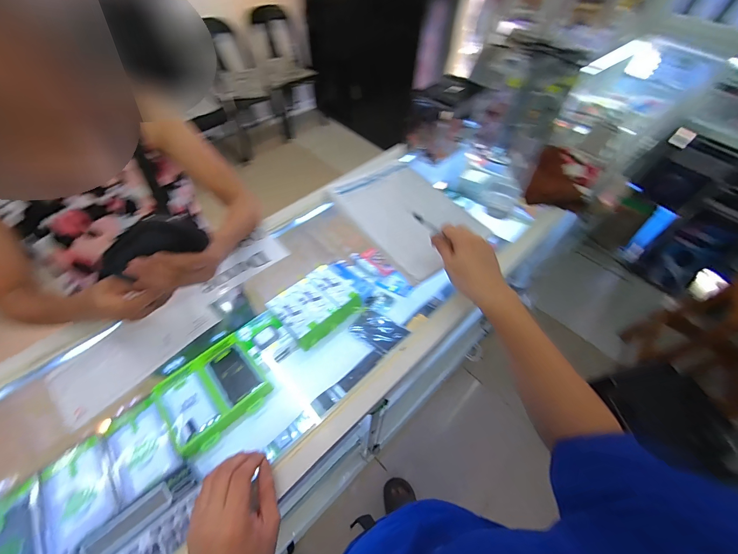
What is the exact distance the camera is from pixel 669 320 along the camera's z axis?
1.458m

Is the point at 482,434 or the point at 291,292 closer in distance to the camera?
the point at 291,292

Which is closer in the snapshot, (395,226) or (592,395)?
(592,395)

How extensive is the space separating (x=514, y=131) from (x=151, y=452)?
0.965 meters

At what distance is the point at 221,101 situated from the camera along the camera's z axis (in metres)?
2.078

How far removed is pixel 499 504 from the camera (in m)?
1.067

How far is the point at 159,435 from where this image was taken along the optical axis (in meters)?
0.622

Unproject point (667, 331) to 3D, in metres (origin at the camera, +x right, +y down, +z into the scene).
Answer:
(1.425, 0.258, 1.489)

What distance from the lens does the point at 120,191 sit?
54.7cm

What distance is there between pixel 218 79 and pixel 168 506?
2490mm

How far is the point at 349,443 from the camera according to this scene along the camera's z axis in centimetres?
80.5

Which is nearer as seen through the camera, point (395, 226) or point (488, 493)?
point (395, 226)

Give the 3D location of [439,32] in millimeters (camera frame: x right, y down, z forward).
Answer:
(472, -1644, 2096)

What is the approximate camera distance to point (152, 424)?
63.5 centimetres

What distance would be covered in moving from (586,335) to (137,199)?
2178 millimetres

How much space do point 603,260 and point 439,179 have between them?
1.468 metres

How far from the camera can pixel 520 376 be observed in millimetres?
441

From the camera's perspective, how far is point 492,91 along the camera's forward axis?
0.662 m

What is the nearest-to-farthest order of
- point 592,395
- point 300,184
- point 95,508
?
point 592,395, point 95,508, point 300,184

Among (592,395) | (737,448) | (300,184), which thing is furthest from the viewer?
(300,184)

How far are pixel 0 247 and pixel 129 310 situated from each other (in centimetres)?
29.5

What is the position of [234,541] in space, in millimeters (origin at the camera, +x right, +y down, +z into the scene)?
(-128, 251, 296)

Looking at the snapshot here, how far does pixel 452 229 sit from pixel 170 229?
374 mm
